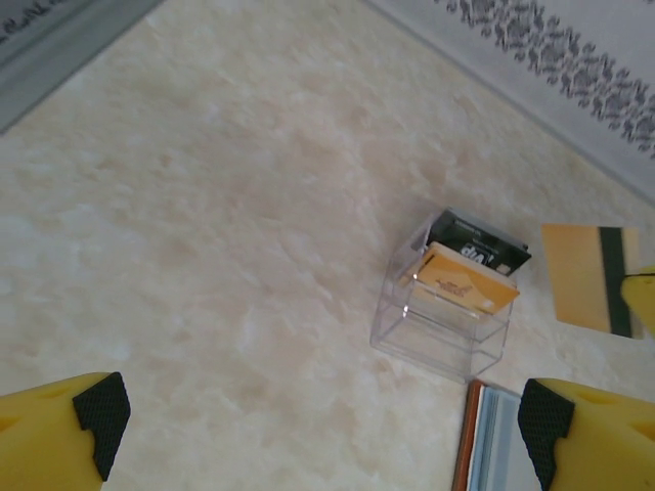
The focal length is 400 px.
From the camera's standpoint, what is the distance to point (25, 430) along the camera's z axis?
65 mm

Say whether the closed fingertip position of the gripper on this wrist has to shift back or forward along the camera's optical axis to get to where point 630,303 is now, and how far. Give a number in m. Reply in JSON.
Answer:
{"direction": "forward", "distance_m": 0.147}

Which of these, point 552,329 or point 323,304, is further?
point 552,329

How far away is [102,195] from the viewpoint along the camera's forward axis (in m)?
0.33

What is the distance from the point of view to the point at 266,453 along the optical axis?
11.68 inches

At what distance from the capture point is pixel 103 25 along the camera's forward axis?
399 mm

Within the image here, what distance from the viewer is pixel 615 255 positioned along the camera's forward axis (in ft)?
0.81

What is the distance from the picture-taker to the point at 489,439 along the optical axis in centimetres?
35.4

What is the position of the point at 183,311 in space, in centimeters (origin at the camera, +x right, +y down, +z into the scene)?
(-10.7, 4.9, 31.4)

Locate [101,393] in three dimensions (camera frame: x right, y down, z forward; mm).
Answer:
(-46, 31, 84)

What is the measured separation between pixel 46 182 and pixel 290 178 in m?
0.20

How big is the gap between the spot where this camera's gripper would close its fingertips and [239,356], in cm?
23.7

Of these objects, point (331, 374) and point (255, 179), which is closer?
point (331, 374)

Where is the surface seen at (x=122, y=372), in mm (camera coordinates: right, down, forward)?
(-140, 88, 283)

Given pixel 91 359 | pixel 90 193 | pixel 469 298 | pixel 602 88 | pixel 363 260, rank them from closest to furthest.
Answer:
pixel 91 359
pixel 90 193
pixel 469 298
pixel 363 260
pixel 602 88

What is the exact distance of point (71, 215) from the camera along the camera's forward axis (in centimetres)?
31.0

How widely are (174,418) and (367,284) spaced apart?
0.20m

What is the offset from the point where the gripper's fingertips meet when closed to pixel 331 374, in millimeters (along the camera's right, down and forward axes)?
(8, 71, 244)

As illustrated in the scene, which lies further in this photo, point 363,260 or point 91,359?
point 363,260

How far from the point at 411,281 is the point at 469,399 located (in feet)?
0.42

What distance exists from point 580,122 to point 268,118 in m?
0.49

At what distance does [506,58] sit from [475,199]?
0.24m

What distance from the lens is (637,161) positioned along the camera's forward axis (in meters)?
0.61

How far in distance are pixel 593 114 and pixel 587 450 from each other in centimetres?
66.5

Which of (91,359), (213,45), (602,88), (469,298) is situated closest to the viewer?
(91,359)

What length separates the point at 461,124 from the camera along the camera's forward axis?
52.5 cm

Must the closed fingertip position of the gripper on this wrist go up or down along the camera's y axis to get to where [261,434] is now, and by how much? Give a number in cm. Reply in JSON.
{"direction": "down", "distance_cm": 10.5}
